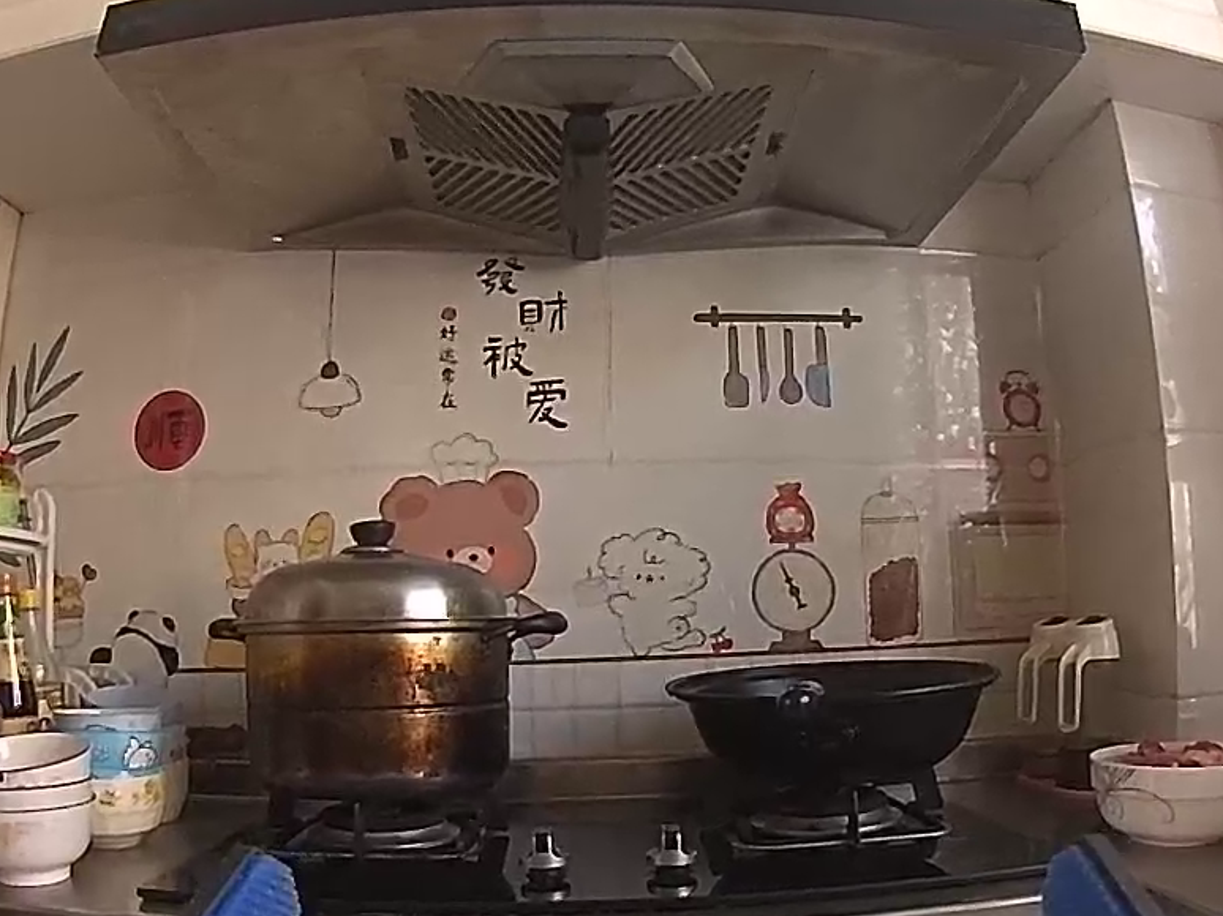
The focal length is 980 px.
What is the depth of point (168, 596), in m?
1.122
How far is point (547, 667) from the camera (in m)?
1.163
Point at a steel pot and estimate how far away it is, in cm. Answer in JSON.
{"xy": [376, 662], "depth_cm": 78.7}
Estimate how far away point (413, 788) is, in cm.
80.1
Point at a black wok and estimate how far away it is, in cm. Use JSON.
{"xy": [825, 720], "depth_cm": 80.2}
